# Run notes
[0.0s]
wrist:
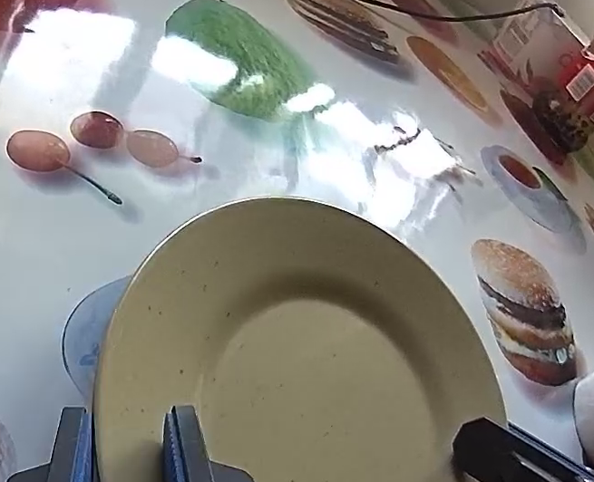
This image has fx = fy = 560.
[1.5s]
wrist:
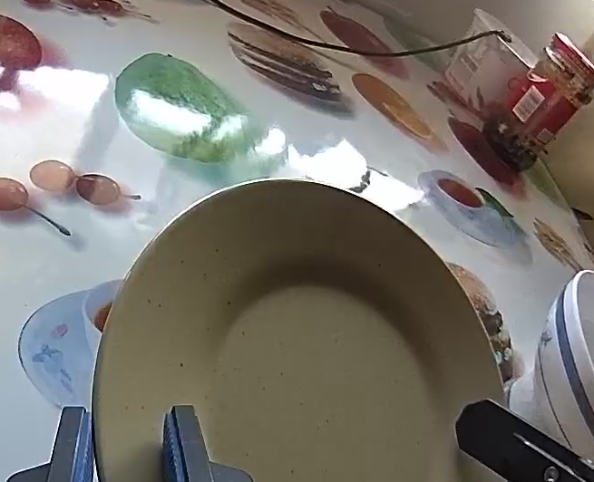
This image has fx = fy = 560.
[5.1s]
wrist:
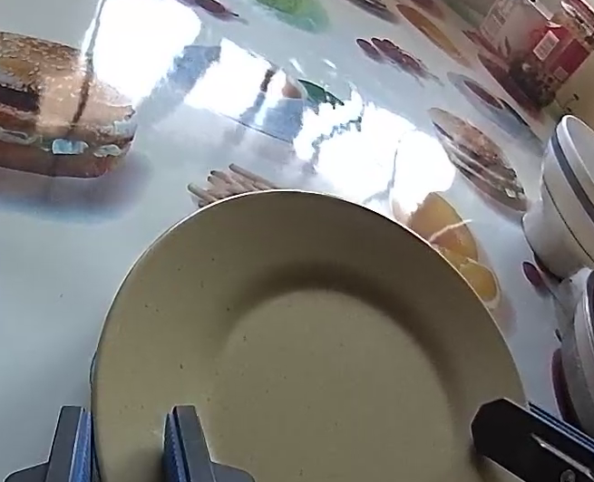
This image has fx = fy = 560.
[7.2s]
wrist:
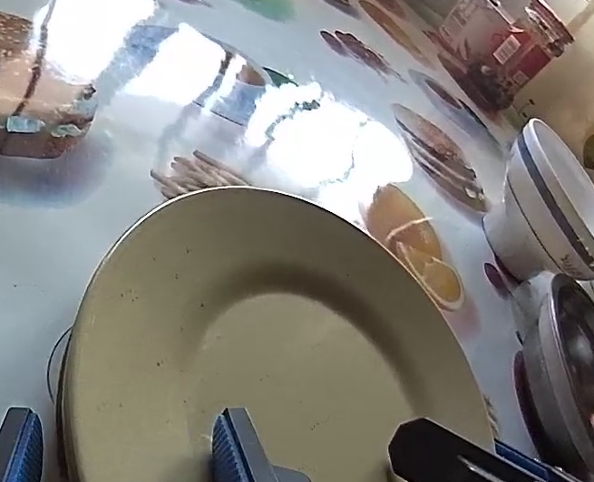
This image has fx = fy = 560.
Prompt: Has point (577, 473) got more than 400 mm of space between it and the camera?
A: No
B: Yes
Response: A

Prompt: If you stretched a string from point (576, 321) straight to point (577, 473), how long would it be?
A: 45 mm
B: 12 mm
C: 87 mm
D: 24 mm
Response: C

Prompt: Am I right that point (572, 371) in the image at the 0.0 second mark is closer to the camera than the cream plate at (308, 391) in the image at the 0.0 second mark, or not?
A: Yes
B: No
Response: B

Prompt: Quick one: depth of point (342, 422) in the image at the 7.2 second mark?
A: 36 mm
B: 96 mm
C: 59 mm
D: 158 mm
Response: D

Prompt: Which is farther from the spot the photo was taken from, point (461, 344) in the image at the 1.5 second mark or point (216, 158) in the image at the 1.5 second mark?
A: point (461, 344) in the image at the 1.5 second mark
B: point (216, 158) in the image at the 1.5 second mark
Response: B

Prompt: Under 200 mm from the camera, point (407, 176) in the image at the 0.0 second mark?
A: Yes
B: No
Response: B

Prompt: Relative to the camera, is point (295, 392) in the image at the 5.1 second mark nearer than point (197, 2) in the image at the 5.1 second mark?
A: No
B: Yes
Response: B

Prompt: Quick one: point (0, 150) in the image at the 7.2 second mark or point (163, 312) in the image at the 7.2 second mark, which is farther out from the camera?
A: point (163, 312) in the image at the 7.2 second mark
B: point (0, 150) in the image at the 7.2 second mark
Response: B

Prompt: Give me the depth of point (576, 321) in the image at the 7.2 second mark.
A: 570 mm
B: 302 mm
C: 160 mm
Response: B

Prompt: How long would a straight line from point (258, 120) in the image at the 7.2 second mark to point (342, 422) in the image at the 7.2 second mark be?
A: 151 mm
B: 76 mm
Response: A

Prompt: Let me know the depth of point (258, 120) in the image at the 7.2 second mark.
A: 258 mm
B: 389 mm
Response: A

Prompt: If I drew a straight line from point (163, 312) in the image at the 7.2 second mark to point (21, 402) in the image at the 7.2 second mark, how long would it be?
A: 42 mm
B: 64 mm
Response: A

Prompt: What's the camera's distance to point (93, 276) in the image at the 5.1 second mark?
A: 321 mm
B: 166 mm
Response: B

